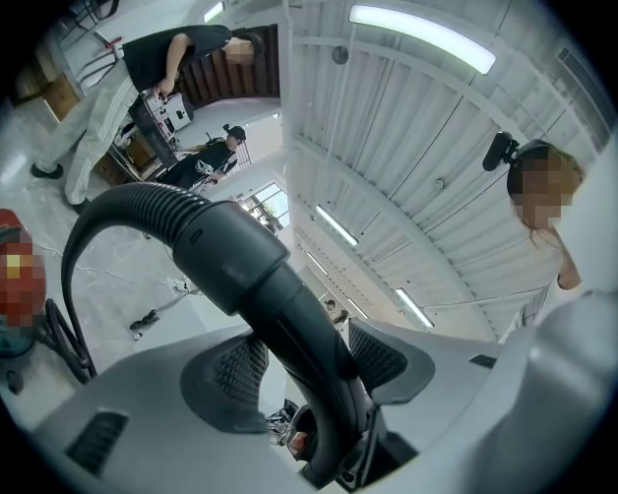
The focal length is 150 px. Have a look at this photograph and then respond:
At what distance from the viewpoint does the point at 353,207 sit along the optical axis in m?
2.751

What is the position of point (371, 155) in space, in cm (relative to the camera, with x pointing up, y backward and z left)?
(124.4, -176.9, -85.1)

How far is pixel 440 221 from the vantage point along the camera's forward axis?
5.038 feet

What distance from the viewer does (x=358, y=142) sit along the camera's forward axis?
5.782 feet

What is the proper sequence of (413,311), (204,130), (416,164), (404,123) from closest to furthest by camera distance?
(404,123) → (416,164) → (204,130) → (413,311)

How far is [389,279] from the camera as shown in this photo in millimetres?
3261

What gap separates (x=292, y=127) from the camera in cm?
223.8

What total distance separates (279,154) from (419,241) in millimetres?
2895

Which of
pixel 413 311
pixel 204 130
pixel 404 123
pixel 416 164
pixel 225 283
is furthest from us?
pixel 413 311

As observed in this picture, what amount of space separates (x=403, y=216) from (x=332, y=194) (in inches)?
61.11

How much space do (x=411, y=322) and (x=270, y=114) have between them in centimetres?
529.0

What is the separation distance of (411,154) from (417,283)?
7.719 feet

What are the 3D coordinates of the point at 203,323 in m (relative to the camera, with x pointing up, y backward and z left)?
(-0.362, -0.572, 0.502)

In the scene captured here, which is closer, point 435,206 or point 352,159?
point 435,206

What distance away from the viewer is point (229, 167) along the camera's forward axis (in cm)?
155.7

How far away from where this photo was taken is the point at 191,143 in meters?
1.526

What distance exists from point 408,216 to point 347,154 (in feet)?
4.278

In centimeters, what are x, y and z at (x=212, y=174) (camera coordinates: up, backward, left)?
(82.1, -141.3, 109.0)

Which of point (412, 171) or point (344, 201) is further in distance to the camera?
point (344, 201)

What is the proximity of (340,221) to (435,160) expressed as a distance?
235.2cm

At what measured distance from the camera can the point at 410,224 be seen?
6.170ft

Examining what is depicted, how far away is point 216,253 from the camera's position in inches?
2.47

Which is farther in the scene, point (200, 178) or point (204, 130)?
point (204, 130)
